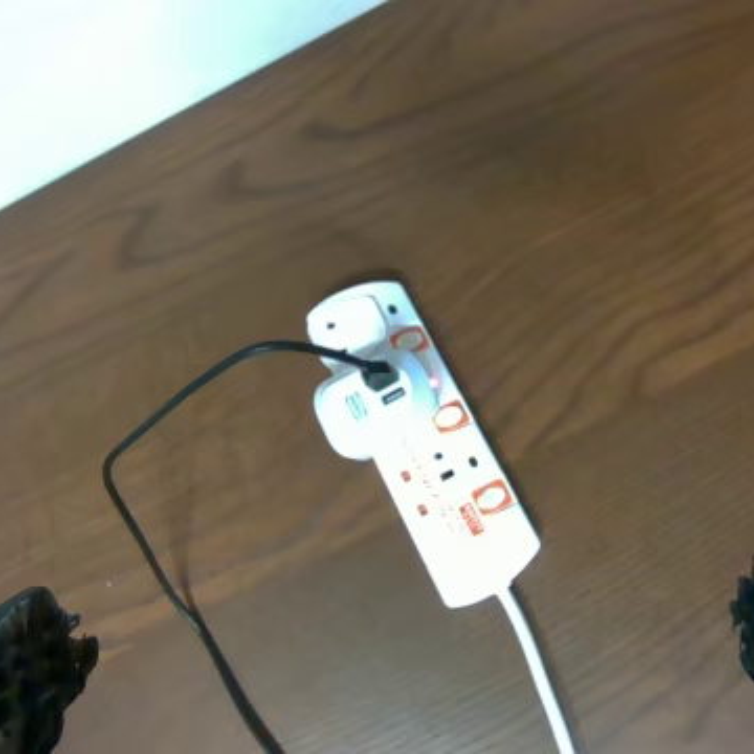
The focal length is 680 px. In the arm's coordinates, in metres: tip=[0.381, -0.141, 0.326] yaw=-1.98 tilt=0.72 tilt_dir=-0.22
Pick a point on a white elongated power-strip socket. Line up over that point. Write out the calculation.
White elongated power-strip socket: pixel (470, 530)
Where the gripper would land: (474, 579)
Error right in the image ≈ -0.001 m
Error up in the image ≈ 0.027 m
Image right, in the arm's axes = (cos(yaw), sin(yaw)) = (cos(-1.98), sin(-1.98)) = (-0.398, -0.917)
Image up, in the arm's axes = (-sin(yaw), cos(yaw)) = (0.917, -0.398)
Move = error right * image right + error up * image up = -0.001 * (-0.398, -0.917) + 0.027 * (0.917, -0.398) = (0.025, -0.010) m
New position = tip + move = (0.381, -0.141) + (0.025, -0.010) = (0.406, -0.151) m
Length of the move = sqrt(0.025^2 + (-0.010)^2) = 0.027 m
Lined up before moving (within 0.02 m)? 0.027 >= 0.02, so no
